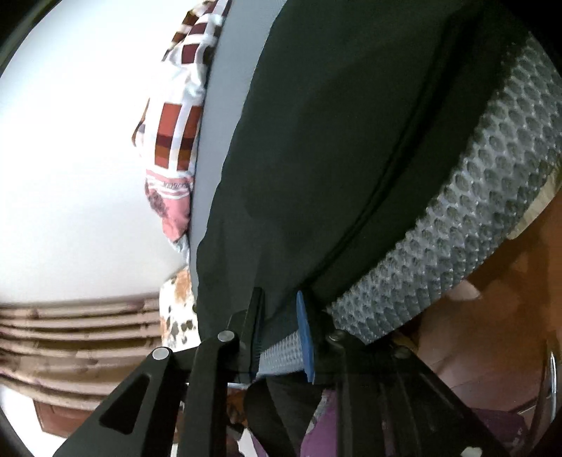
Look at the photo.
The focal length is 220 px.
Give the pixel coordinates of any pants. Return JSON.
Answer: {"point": [334, 141]}
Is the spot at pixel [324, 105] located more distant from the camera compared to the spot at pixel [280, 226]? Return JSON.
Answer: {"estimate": false}
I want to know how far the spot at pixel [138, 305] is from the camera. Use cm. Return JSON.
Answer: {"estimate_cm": 112.0}
